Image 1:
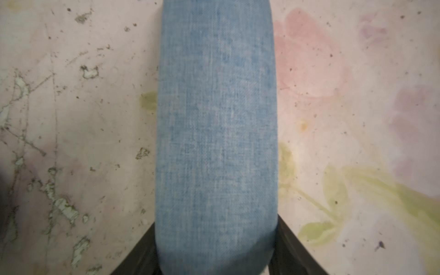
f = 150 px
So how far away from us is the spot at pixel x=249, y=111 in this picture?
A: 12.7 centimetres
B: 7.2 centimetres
B
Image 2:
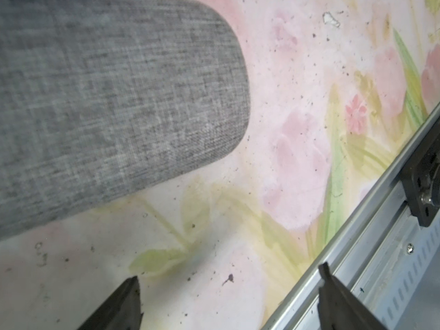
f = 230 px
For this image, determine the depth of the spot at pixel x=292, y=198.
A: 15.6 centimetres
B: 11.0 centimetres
A
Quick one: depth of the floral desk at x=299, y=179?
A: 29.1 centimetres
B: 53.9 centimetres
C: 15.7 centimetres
C
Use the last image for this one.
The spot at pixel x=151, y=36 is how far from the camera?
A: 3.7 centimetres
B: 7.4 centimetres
B
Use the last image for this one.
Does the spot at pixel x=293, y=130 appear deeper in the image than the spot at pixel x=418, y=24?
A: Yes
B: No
B
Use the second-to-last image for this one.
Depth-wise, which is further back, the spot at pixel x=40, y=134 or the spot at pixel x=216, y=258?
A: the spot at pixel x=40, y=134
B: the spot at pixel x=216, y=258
A
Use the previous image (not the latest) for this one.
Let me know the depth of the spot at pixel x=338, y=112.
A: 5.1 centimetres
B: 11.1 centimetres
B
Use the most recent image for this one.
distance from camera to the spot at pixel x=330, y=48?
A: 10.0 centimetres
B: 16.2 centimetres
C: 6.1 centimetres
B
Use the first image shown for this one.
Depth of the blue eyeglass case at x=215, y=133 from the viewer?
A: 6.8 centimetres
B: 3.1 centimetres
A
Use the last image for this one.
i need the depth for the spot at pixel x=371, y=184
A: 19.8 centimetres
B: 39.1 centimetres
A
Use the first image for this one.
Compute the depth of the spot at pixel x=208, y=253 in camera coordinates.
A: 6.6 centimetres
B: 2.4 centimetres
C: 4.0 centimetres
A
